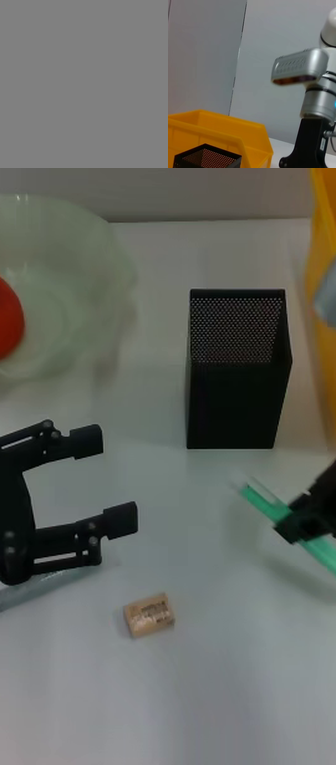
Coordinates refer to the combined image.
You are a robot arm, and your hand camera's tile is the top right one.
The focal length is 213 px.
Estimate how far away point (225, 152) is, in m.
0.346
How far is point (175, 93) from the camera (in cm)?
58.6
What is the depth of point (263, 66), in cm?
90.5
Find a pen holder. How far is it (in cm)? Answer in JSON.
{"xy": [205, 157], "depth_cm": 35.8}
